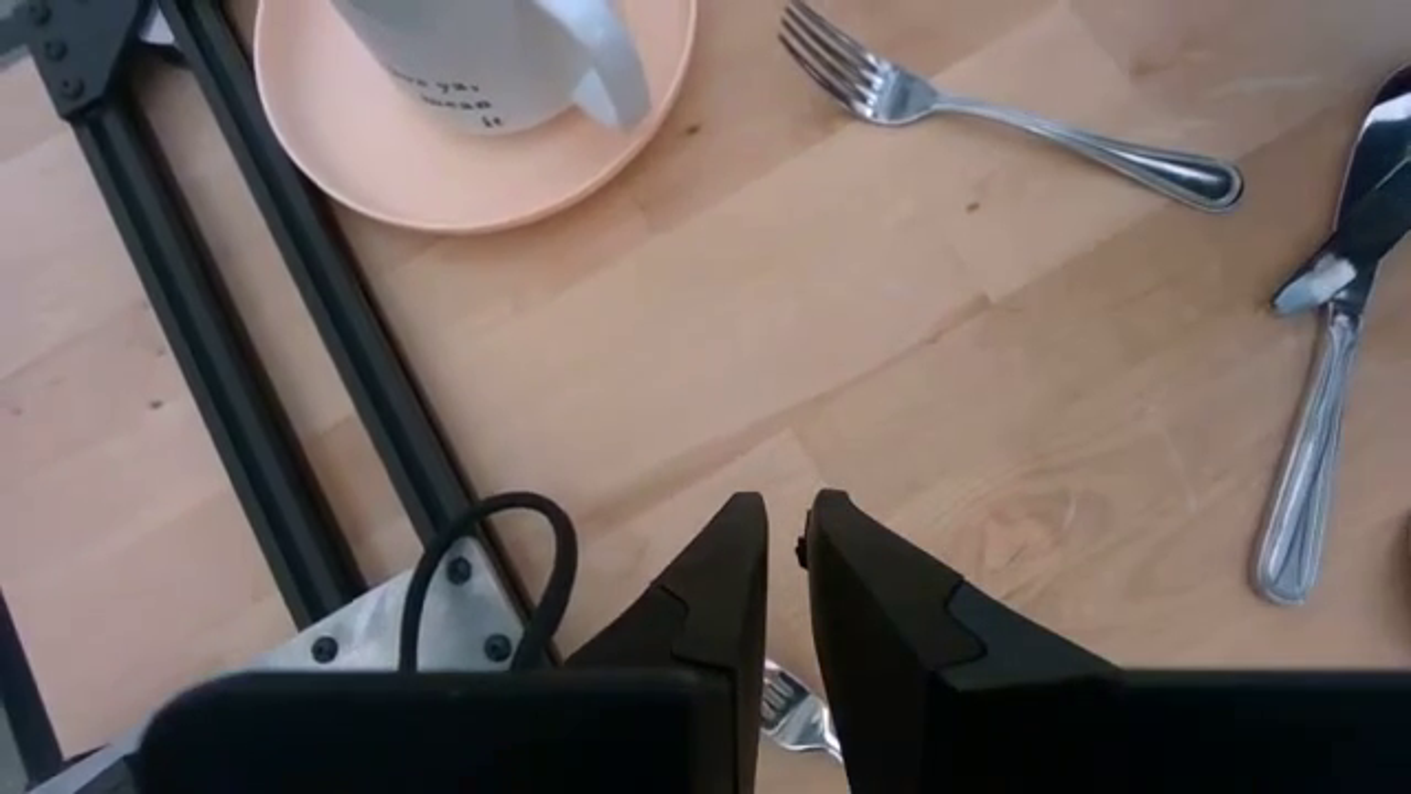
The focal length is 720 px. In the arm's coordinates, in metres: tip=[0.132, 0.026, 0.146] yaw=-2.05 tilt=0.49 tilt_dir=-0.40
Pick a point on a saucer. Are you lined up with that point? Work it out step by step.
Saucer: at (477, 164)
Going straight down, the gripper lands at: (759, 513)
Error right in the image ≈ -0.115 m
Error up in the image ≈ 0.143 m
Image right, in the arm's axes = (cos(yaw), sin(yaw)) = (cos(-2.05), sin(-2.05)) = (-0.461, -0.887)
Image up, in the arm's axes = (-sin(yaw), cos(yaw)) = (0.887, -0.461)
Move = error right * image right + error up * image up = -0.115 * (-0.461, -0.887) + 0.143 * (0.887, -0.461) = (0.180, 0.036) m
Target = tip + move = (0.132, 0.026) + (0.180, 0.036) = (0.312, 0.062) m
Length of the move = sqrt(0.180^2 + 0.036^2) = 0.184 m
Lined up (within 0.02 m)? 0.184 >= 0.02, so no
